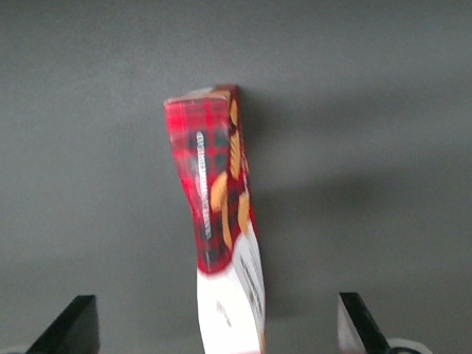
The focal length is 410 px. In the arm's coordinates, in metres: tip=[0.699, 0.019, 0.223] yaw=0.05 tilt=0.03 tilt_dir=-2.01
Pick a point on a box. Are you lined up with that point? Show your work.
Box: pixel (222, 224)
Spot straight below the gripper: (228, 211)
Gap right in the image ~ -0.003 m
Gap up in the image ~ -0.007 m
Image right, in the arm's axes = (cos(yaw), sin(yaw)) = (cos(0.05), sin(0.05)) = (0.999, 0.050)
Image up, in the arm's axes = (-sin(yaw), cos(yaw)) = (-0.050, 0.999)
Move = gap right * image right + gap up * image up = -0.003 * (0.999, 0.050) + (-0.007) * (-0.050, 0.999) = (-0.003, -0.007) m
Goal = tip + move = (0.699, 0.019) + (-0.003, -0.007) = (0.696, 0.012) m
Length of the move = sqrt((-0.003)**2 + (-0.007)**2) = 0.008 m
Lined up (within 0.02 m)? 0.008 < 0.02, so yes
